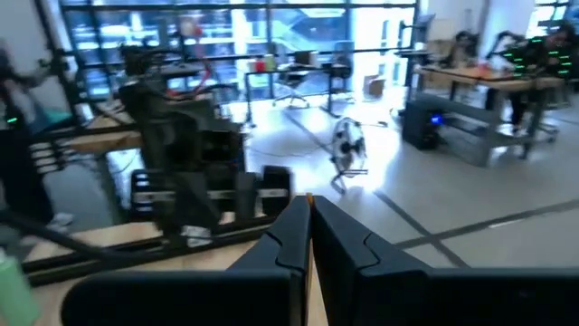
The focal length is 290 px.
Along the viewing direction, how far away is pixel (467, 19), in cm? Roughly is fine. 394 centimeters
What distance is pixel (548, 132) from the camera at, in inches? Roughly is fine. 137 inches
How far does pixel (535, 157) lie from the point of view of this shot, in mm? 3167 millimeters
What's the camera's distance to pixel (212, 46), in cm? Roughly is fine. 453 centimeters
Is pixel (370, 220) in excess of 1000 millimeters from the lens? yes
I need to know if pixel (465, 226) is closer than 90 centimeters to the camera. no
